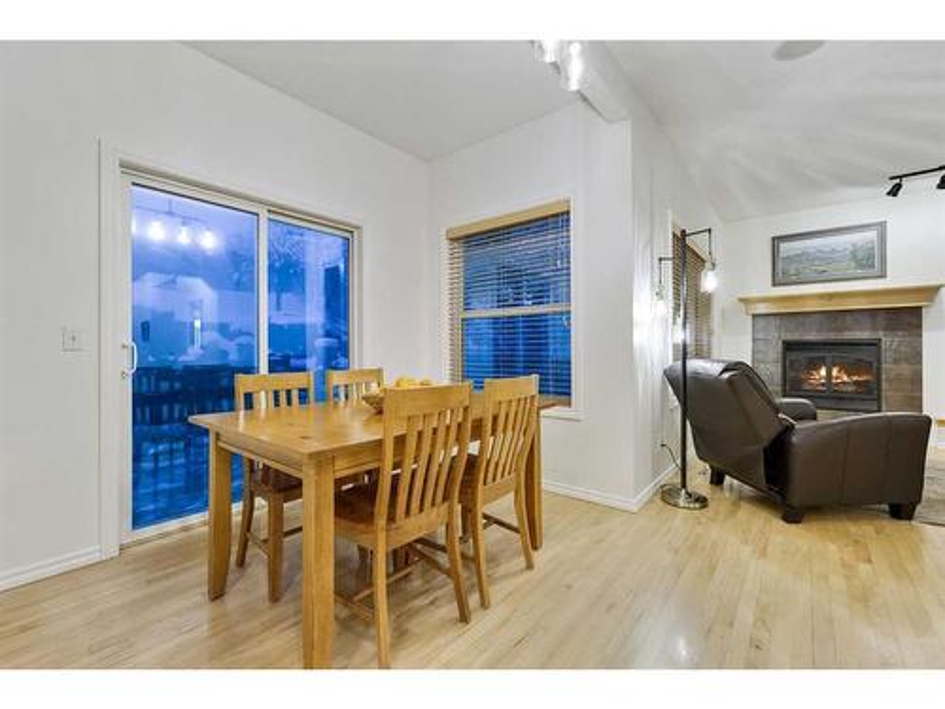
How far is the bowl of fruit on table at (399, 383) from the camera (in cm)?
184.7
